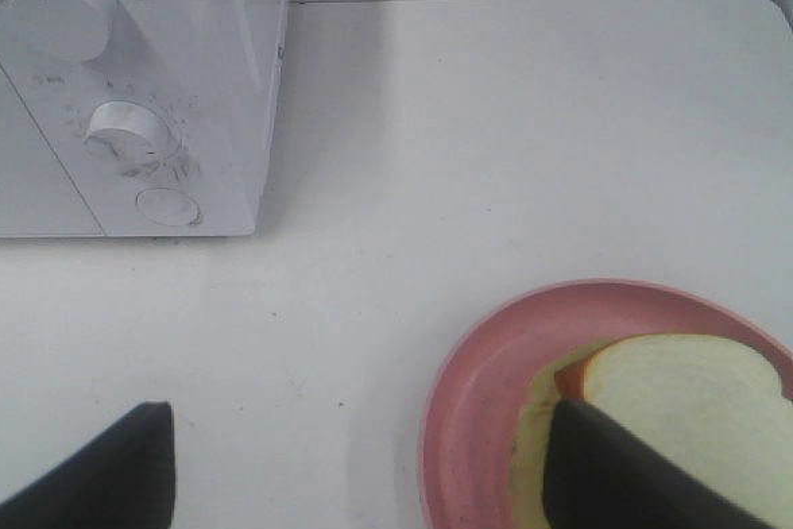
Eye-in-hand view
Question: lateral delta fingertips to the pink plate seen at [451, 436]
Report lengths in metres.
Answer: Best guess: 0.050 m to the right.

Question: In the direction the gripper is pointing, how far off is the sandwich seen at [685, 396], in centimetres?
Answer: Approx. 16.5 cm.

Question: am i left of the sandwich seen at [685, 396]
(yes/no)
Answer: yes

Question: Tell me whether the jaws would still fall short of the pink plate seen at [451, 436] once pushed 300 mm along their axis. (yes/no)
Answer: no

